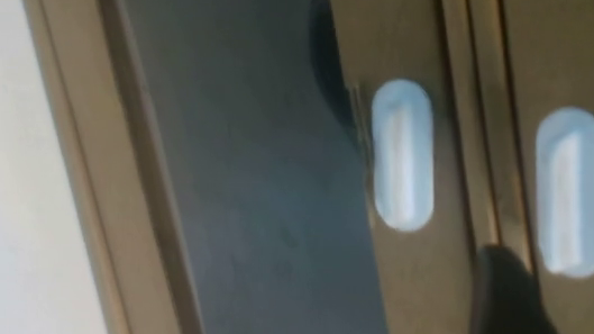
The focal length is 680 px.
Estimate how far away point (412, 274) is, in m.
0.180
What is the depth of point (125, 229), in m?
0.231
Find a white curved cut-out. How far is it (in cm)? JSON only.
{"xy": [573, 144], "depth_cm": 14.8}
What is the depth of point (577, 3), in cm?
14.6
